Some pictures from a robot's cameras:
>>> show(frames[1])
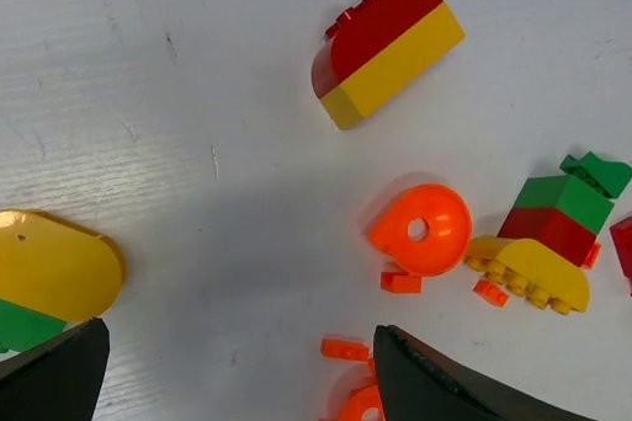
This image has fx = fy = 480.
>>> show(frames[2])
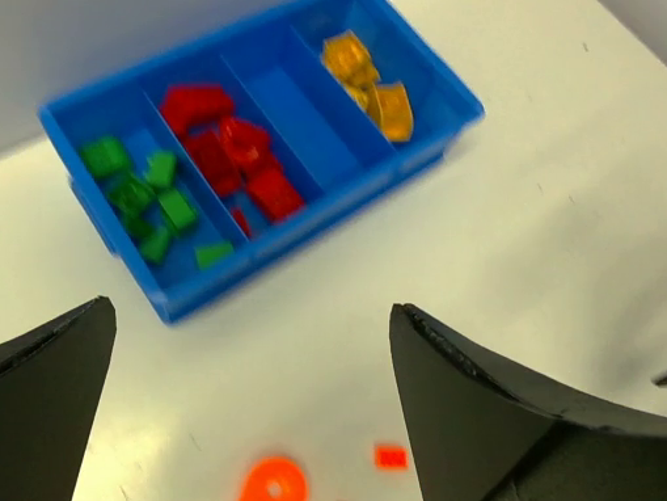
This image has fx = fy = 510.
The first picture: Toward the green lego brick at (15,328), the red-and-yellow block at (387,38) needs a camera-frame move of 163 millimetres left, 129 millimetres down and 8 millimetres back.
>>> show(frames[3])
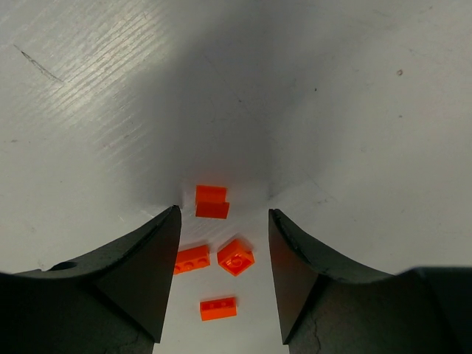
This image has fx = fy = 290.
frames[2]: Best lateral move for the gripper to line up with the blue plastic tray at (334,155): right.
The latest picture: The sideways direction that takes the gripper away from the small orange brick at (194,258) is right.
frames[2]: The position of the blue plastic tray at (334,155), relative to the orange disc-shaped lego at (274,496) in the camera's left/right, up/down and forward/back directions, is 63 millimetres right, 286 millimetres up and 134 millimetres forward.
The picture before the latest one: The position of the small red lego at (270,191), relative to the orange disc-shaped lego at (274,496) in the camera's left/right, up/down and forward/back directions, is 3 millimetres left, 242 millimetres up and 68 millimetres forward.
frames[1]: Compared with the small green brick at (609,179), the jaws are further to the left in the image.
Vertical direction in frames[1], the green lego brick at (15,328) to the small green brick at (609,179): up.
